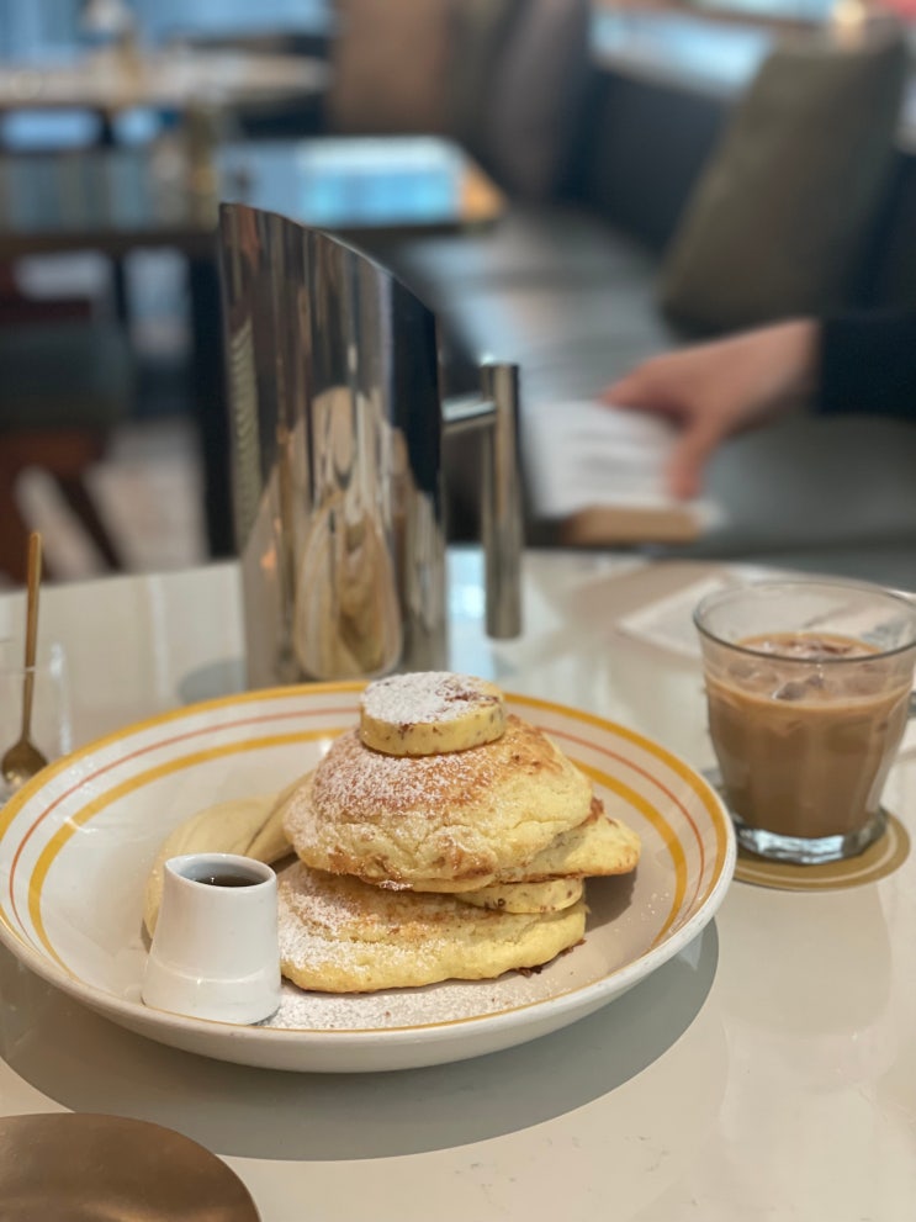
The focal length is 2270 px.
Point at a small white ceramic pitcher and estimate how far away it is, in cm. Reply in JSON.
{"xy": [216, 940], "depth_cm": 72.3}
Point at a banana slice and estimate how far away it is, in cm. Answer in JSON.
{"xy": [223, 837], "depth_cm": 81.1}
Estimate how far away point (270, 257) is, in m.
0.913
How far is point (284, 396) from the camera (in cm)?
93.1
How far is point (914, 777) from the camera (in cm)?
92.8
